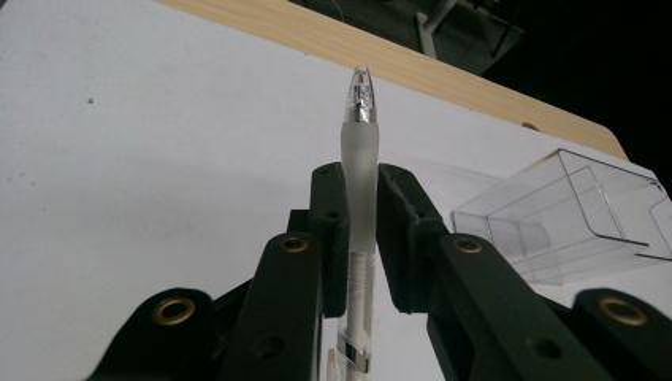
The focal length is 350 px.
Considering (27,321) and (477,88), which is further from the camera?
(477,88)

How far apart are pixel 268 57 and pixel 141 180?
15.0 centimetres

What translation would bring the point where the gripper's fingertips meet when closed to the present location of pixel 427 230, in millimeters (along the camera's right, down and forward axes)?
(11, 2, -34)

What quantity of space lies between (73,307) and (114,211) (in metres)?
0.05

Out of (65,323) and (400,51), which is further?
(400,51)

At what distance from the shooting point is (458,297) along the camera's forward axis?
63mm

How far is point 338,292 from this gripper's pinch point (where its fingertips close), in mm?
38

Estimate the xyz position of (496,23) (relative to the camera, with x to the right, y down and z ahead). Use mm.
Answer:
(1014, -1057, 2155)

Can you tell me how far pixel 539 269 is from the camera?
264 mm

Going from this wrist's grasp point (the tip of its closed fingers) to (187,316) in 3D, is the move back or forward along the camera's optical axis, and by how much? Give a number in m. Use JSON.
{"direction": "back", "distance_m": 0.057}

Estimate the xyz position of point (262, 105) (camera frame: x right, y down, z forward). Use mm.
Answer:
(-57, -66, 266)

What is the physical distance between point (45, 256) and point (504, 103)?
0.51 m

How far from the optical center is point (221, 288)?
195 mm

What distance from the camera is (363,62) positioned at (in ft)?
1.24

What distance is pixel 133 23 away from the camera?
0.25m

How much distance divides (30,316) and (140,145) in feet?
0.34

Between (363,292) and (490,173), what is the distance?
300 mm

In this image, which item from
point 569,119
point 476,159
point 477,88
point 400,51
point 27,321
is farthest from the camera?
point 569,119

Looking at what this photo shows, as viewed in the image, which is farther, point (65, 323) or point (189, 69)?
point (189, 69)

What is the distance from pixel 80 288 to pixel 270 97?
6.98 inches

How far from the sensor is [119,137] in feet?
0.68

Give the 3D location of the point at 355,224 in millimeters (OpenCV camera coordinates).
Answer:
(6, 10, 97)

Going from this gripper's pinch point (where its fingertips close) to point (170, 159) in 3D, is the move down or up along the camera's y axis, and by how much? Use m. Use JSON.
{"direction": "up", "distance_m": 0.027}

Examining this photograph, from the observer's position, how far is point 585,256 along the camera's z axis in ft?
0.76

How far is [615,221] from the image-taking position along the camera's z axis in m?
0.26

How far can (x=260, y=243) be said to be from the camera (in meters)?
0.22

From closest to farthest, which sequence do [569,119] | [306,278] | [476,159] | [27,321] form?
[306,278], [27,321], [476,159], [569,119]
